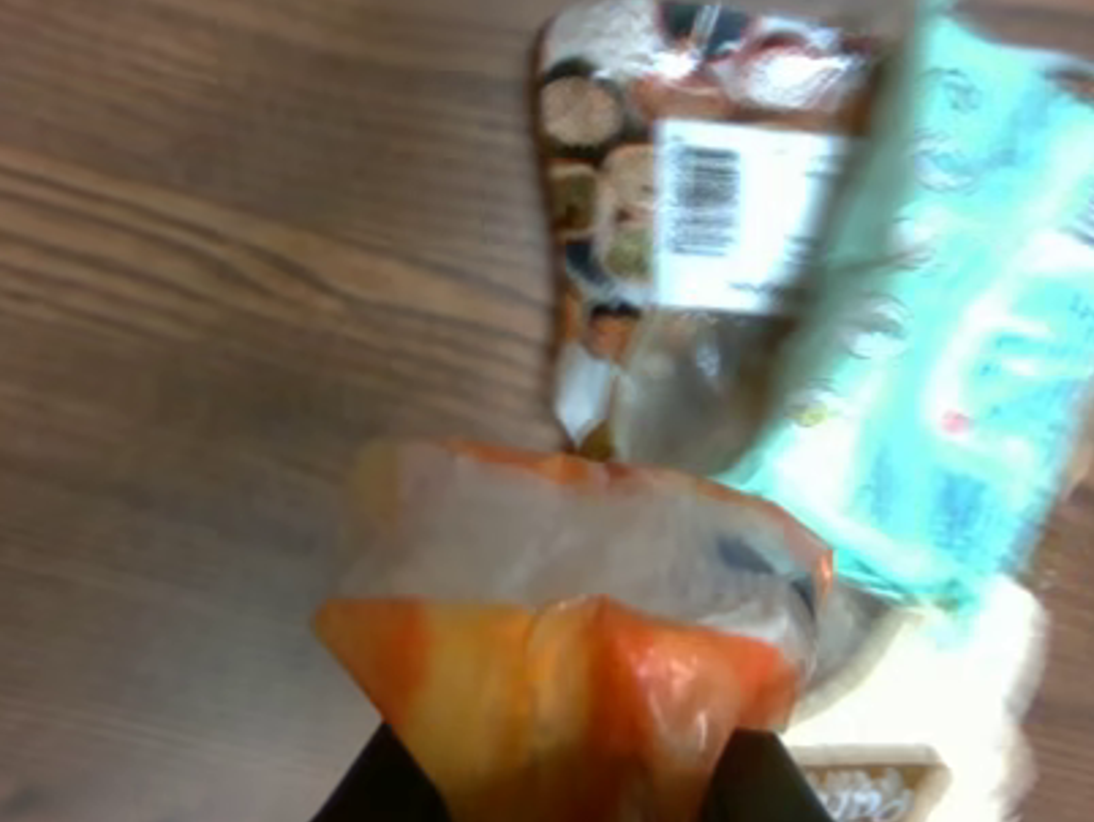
(1) Guess the length of the barcode at (708,167). (Unit: cm)
Solution: about 2.2 centimeters
(2) Any idea how far the pale green packet at (1005,224) is from the barcode at (708,167) (cm)?
Solution: about 6.0 centimeters
(3) Can the hand, opened 3 centimeters, get around the barcode at (708,167)? Reply YES or NO.
Solution: YES
